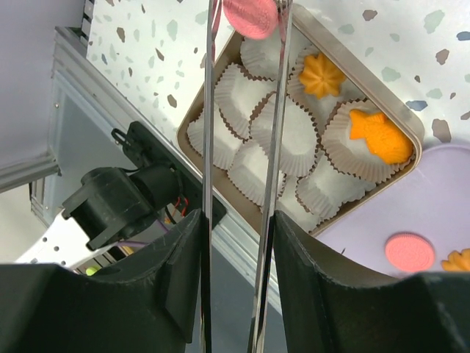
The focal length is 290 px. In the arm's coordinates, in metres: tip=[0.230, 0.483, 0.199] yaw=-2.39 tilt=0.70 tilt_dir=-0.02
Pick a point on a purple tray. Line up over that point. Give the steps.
Purple tray: pixel (427, 204)
Spot straight below the gripper: (328, 141)
Gap right in the picture ≈ 0.094 m
Gap up in the picture ≈ -0.051 m
Picture right, in the arm's axes = (cos(yaw), sin(yaw)) = (cos(-2.39), sin(-2.39)) = (-0.731, -0.683)
Picture up, in the arm's axes = (-sin(yaw), cos(yaw)) = (0.683, -0.731)
Move = gap right * picture right + gap up * picture up = 0.094 * (-0.731, -0.683) + (-0.051) * (0.683, -0.731) = (-0.104, -0.027) m
Goal = tip + move = (0.230, 0.483) + (-0.104, -0.027) = (0.126, 0.456) m
Distance to move = sqrt((-0.104)^2 + (-0.027)^2) = 0.107 m
Lined up already (within 0.02 m)? 0.107 >= 0.02, so no
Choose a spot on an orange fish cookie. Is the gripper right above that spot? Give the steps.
Orange fish cookie: pixel (387, 143)
Spot straight below the gripper: (328, 141)
Gap right in the picture ≈ 0.051 m
Gap up in the picture ≈ 0.007 m
Picture right, in the arm's axes = (cos(yaw), sin(yaw)) = (cos(-2.39), sin(-2.39)) = (-0.731, -0.683)
Picture up, in the arm's axes = (-sin(yaw), cos(yaw)) = (0.683, -0.731)
Move = gap right * picture right + gap up * picture up = 0.051 * (-0.731, -0.683) + 0.007 * (0.683, -0.731) = (-0.032, -0.040) m
Goal = tip + move = (0.230, 0.483) + (-0.032, -0.040) = (0.198, 0.443) m
Distance to move = sqrt((-0.032)^2 + (-0.040)^2) = 0.051 m
Lined up (within 0.02 m)? 0.051 >= 0.02, so no
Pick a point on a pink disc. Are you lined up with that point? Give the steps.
Pink disc: pixel (408, 251)
Spot straight below the gripper: (328, 141)
Gap right in the picture ≈ 0.091 m
Gap up in the picture ≈ -0.107 m
Picture right, in the arm's axes = (cos(yaw), sin(yaw)) = (cos(-2.39), sin(-2.39)) = (-0.731, -0.683)
Picture up, in the arm's axes = (-sin(yaw), cos(yaw)) = (0.683, -0.731)
Move = gap right * picture right + gap up * picture up = 0.091 * (-0.731, -0.683) + (-0.107) * (0.683, -0.731) = (-0.140, 0.016) m
Goal = tip + move = (0.230, 0.483) + (-0.140, 0.016) = (0.090, 0.499) m
Distance to move = sqrt((-0.140)^2 + 0.016^2) = 0.141 m
Lined up (within 0.02 m)? 0.141 >= 0.02, so no
